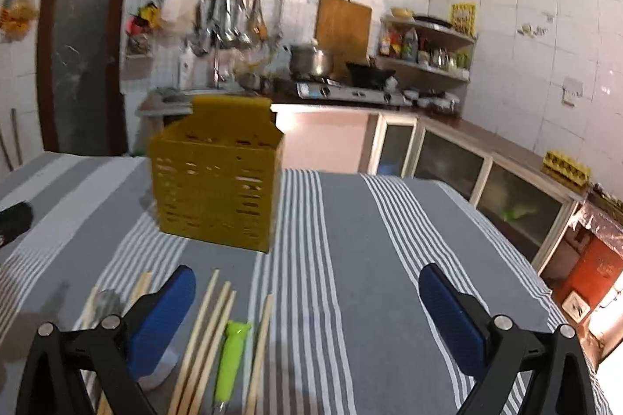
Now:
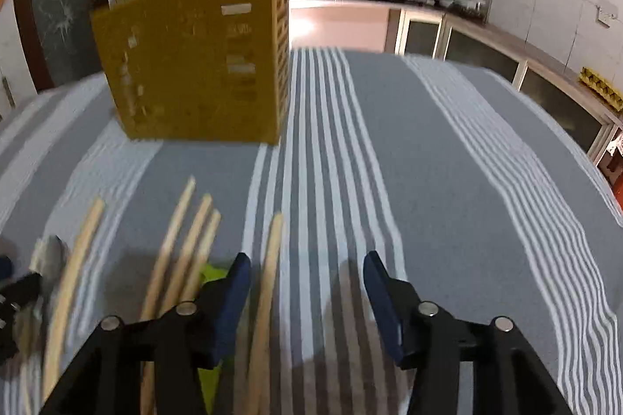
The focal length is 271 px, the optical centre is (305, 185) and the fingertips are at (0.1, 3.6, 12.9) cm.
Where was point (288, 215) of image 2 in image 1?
[275, 296]
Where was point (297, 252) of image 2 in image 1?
[280, 317]
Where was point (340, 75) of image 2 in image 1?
[314, 197]
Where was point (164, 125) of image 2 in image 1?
[191, 228]
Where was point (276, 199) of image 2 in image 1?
[268, 286]
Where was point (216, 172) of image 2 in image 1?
[228, 266]
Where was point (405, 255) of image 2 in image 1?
[342, 321]
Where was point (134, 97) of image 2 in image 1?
[171, 204]
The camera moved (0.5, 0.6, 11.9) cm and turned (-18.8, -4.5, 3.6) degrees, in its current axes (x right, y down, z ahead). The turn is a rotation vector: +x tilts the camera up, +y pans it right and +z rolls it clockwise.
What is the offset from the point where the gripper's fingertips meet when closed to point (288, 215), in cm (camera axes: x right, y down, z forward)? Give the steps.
Match in image 1: (275, 296)
Lens distortion: too large to triangulate
Depth by eye ~ 15.8 cm
Right of the camera = (x - centre x) * depth / focal length = (288 - 305) * 15.8 / 271 = -1.0 cm
Down from the camera = (y - centre y) * depth / focal length = (215 - 185) * 15.8 / 271 = 1.7 cm
Offset = (right, down, depth) - fingertips = (-1.0, 1.7, 15.8) - (0.1, 3.6, 12.9) = (-1.1, -1.9, 2.9) cm
Between the fingers? no
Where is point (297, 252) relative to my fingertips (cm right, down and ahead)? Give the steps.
Match in image 1: (280, 317)
Lens distortion: too large to triangulate
Depth by eye ~ 14.1 cm
Right of the camera = (x - centre x) * depth / focal length = (297 - 305) * 14.1 / 271 = -0.4 cm
Down from the camera = (y - centre y) * depth / focal length = (252 - 185) * 14.1 / 271 = 3.5 cm
Offset = (right, down, depth) - fingertips = (-0.4, 3.5, 14.1) - (0.1, 3.6, 12.9) = (-0.5, -0.1, 1.2) cm
Between the fingers? maybe
